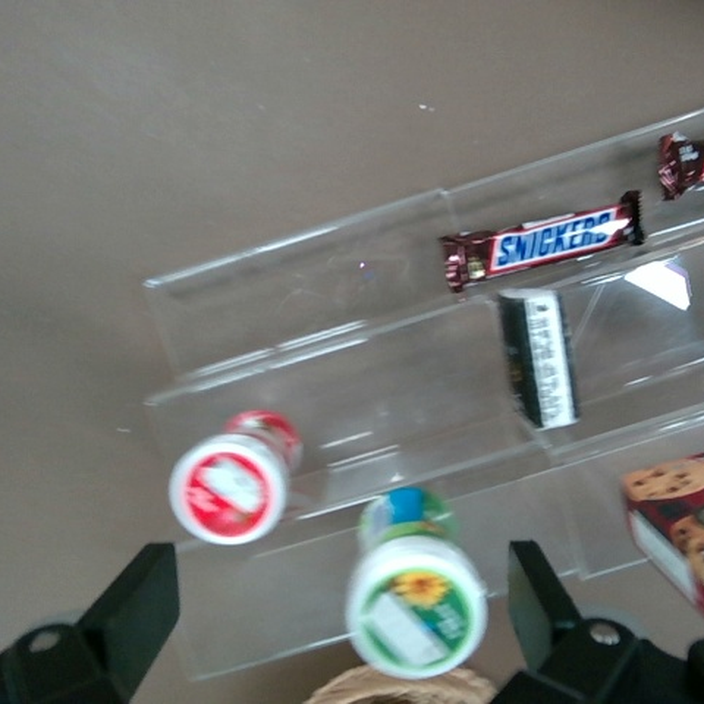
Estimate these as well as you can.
How far are the gripper fingertips from the green gum at [415, 600]? I need it in centimeters.
8.9

